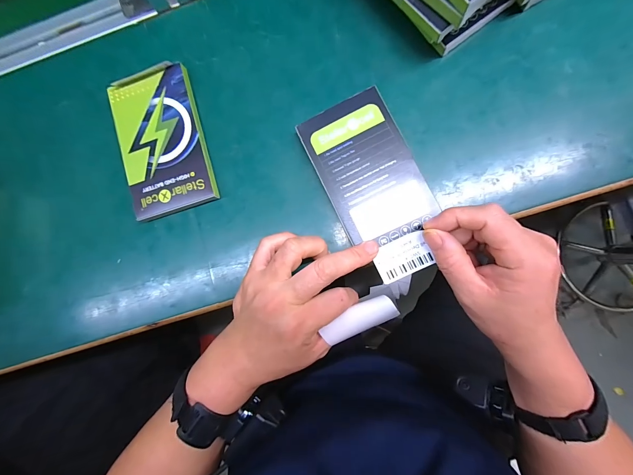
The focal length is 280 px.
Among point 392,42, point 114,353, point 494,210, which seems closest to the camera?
point 494,210

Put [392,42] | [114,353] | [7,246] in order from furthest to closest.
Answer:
[114,353]
[7,246]
[392,42]

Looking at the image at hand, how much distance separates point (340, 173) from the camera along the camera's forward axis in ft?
0.79

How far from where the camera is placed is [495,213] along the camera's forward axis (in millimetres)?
180

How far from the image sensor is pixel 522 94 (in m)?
0.24

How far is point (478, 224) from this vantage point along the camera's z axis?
0.608 ft

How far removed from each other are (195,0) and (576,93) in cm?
36.1

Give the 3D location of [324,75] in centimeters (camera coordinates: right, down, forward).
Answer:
(0.8, -15.3, 26.3)

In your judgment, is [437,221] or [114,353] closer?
[437,221]

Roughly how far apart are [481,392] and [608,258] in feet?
2.74

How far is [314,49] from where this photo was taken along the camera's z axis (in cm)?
26.5

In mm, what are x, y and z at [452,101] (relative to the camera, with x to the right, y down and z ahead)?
(121, -121, 248)

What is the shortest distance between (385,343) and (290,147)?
0.44 m

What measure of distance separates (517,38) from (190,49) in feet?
1.00

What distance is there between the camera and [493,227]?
18.0 centimetres

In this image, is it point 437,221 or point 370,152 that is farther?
point 370,152

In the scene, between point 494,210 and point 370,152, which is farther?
point 370,152

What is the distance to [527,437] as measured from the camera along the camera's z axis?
0.25m

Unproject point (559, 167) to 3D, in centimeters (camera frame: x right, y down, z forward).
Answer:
(20.5, -5.9, 23.4)

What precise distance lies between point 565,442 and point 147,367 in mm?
614

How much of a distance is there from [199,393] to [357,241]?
0.601 feet

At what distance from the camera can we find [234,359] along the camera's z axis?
0.23 meters

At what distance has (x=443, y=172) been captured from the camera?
0.24 m
